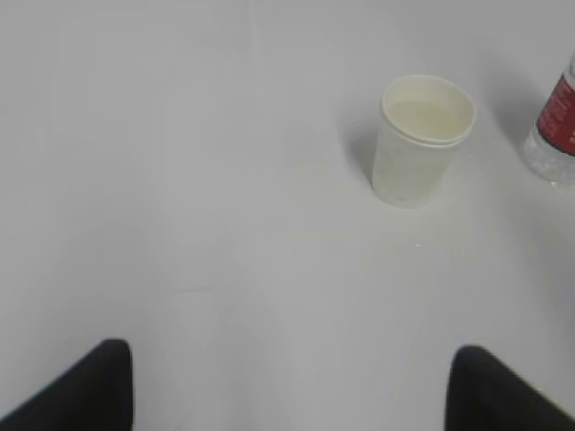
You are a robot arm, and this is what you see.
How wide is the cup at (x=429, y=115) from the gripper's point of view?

5.8 cm.

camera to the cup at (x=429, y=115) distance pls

43.1 cm.

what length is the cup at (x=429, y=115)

10.6 cm.

